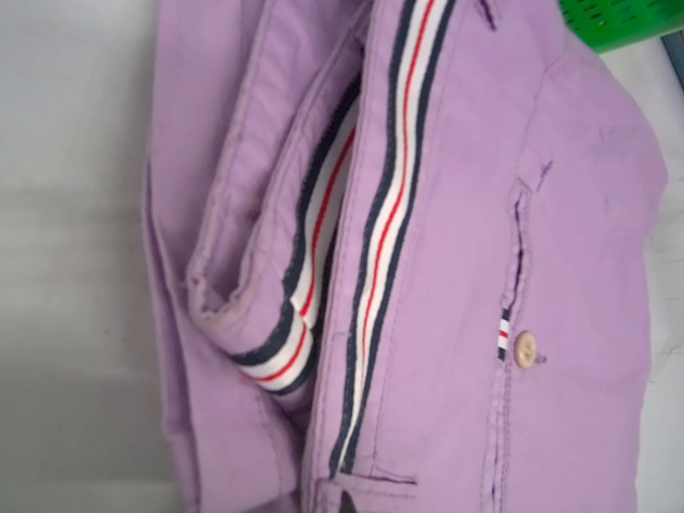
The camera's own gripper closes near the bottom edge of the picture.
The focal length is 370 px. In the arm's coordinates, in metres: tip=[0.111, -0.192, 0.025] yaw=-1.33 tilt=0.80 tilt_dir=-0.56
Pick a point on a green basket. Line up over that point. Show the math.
Green basket: at (625, 0)
Spot straight below the gripper: (259, 480)
Offset right in the picture ≈ 0.173 m
Offset up in the picture ≈ 0.184 m
Picture right, in the arm's axes = (cos(yaw), sin(yaw)) = (cos(-1.33), sin(-1.33)) = (0.238, -0.971)
Picture up, in the arm's axes = (-sin(yaw), cos(yaw)) = (0.971, 0.238)
Move = offset right · picture right + offset up · picture up = 0.173 · (0.238, -0.971) + 0.184 · (0.971, 0.238) = (0.220, -0.124) m
New position = tip + move = (0.111, -0.192) + (0.220, -0.124) = (0.331, -0.316) m
Distance to move = √(0.220² + (-0.124)²) = 0.253 m
Lined up before the move (within 0.02 m)? 0.253 ≥ 0.02, so no
